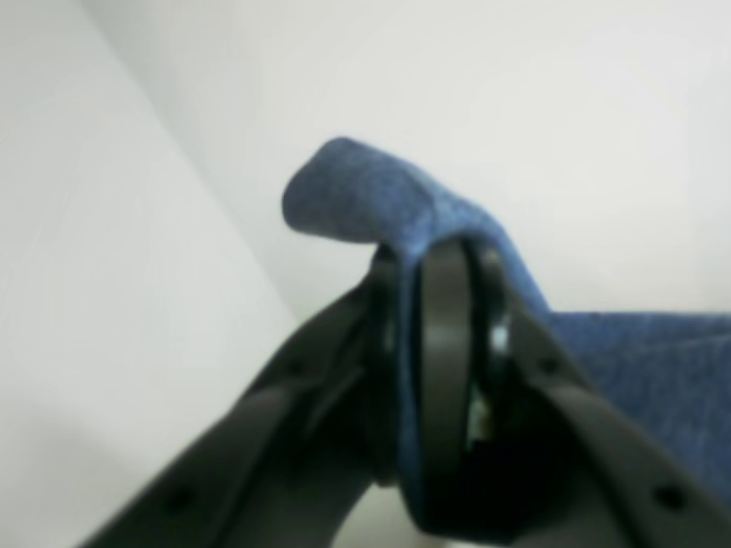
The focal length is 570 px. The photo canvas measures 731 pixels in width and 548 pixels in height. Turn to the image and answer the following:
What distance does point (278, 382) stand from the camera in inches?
3.42

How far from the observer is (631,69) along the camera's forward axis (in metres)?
0.47

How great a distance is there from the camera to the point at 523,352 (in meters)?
0.09

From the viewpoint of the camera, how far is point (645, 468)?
6.4 cm

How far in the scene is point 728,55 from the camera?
0.43 metres

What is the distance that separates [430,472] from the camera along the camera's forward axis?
9.5 cm

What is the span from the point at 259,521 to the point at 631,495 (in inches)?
1.68

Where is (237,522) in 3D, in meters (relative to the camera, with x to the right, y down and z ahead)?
(-0.014, 0.027, 0.062)

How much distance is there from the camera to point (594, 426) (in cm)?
7.1

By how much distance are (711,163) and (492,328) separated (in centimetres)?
49.5

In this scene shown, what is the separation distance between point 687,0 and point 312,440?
19.28 inches

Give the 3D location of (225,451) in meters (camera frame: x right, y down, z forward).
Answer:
(-0.017, 0.022, 0.071)

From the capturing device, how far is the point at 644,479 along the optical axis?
62 mm

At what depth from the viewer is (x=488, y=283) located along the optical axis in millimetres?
97

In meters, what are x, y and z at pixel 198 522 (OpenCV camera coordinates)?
(-0.017, 0.026, 0.061)
